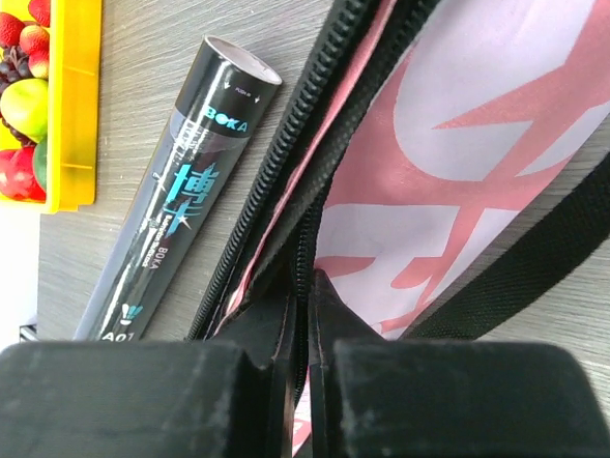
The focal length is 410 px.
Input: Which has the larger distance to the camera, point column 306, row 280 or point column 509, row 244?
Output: point column 509, row 244
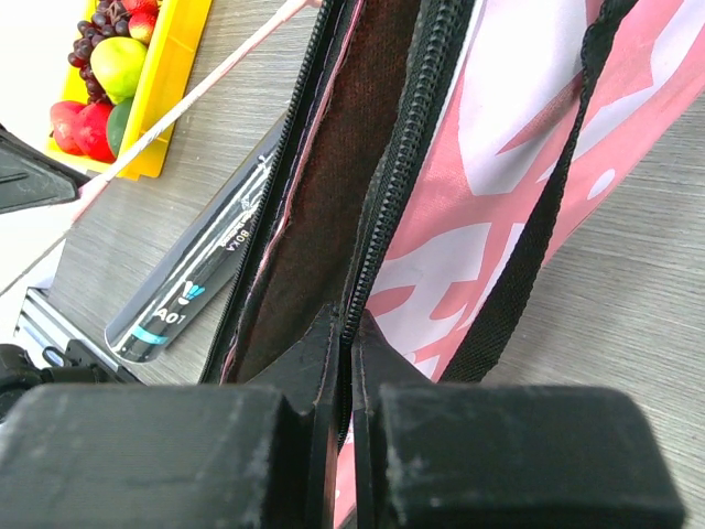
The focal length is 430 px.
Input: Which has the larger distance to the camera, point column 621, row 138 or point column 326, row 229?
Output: point column 621, row 138
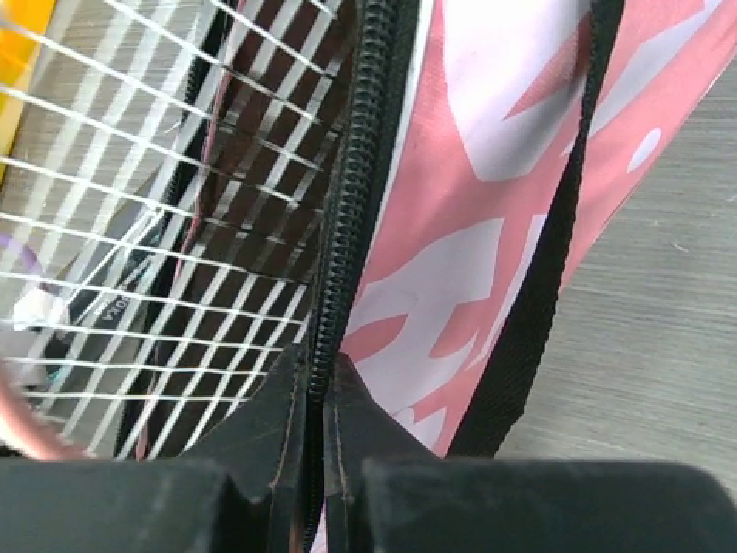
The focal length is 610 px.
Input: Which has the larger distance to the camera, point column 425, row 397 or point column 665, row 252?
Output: point column 665, row 252
